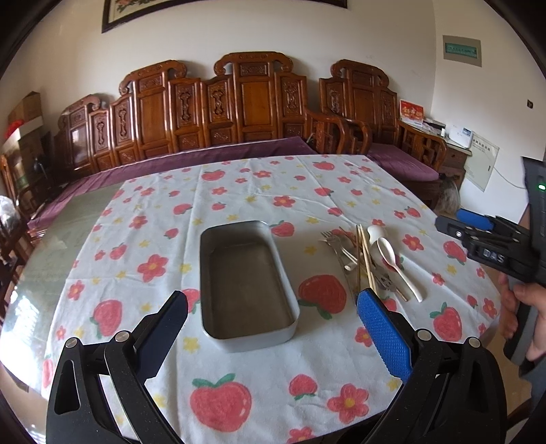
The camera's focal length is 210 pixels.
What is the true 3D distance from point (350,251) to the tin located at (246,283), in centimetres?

That's roughly 20.4 centimetres.

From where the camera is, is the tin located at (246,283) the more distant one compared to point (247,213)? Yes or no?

No

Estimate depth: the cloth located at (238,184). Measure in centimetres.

The camera is 59.4 centimetres from the cloth located at (238,184).

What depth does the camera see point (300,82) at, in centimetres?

That's 114.4 centimetres.

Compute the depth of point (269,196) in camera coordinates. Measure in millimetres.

543 millimetres or so.

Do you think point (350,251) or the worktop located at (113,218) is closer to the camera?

Point (350,251).

